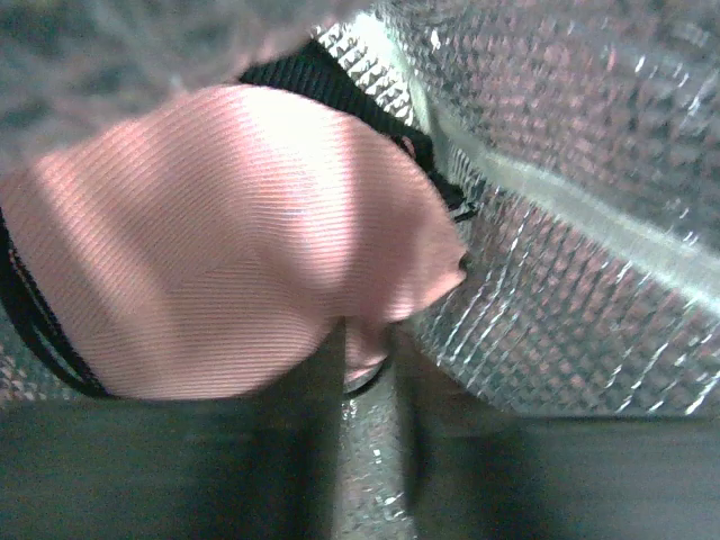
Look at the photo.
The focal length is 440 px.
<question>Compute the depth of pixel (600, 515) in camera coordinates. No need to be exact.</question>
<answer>about 3 centimeters</answer>
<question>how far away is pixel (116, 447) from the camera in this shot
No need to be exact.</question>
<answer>about 3 centimeters</answer>
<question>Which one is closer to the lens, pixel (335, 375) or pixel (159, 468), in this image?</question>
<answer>pixel (159, 468)</answer>
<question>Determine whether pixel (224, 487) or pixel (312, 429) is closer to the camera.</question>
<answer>pixel (224, 487)</answer>
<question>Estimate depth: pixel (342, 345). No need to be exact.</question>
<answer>about 12 centimeters</answer>
